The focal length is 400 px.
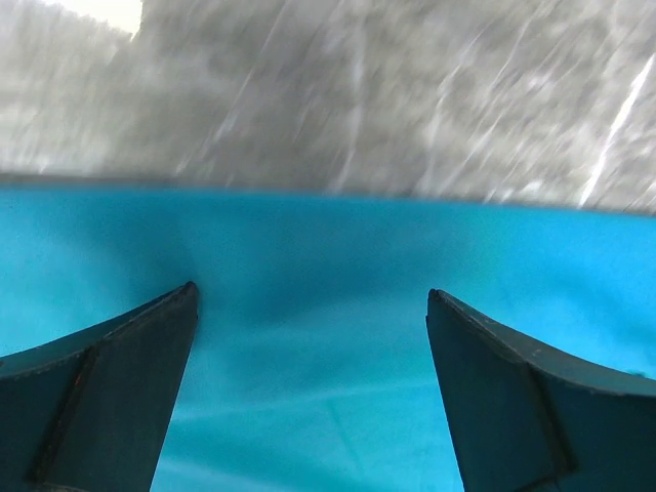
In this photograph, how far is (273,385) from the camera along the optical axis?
18.0cm

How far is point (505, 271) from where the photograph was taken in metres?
0.189

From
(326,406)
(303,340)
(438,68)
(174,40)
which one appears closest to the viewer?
(174,40)

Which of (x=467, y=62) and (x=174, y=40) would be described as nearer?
(x=174, y=40)

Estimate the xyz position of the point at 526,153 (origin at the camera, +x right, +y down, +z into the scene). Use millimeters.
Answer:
(85, -41, 169)

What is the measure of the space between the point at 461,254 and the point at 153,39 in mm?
142

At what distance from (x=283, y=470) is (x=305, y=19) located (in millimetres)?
210

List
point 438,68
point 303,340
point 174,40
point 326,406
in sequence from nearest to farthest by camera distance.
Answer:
1. point 174,40
2. point 438,68
3. point 303,340
4. point 326,406

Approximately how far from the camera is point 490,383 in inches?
3.62

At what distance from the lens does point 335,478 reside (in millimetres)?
228

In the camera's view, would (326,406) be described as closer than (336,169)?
No

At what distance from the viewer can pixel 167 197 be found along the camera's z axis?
13.1 centimetres

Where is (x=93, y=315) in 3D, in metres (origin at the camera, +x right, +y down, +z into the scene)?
(-0.083, 0.024, 0.141)

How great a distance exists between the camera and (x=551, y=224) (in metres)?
0.186

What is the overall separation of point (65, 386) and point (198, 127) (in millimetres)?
85

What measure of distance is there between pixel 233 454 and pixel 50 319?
0.357 feet

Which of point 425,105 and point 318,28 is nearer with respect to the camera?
point 318,28

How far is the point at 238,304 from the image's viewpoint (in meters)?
0.157

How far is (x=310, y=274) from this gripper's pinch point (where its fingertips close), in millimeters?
13

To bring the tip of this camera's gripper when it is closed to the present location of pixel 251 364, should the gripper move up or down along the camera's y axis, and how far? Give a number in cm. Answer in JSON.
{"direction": "down", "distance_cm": 3.2}

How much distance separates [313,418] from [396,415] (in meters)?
0.049

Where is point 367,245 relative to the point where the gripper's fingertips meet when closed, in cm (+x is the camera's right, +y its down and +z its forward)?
(2.2, -1.9, 1.2)

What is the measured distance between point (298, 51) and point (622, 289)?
21.0cm

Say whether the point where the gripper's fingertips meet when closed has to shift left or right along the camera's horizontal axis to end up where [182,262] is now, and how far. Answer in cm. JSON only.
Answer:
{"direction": "left", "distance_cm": 4.5}

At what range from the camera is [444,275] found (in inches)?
7.08

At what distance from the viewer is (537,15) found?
14.4cm

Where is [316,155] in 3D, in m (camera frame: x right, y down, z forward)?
(-0.004, -0.034, 0.145)
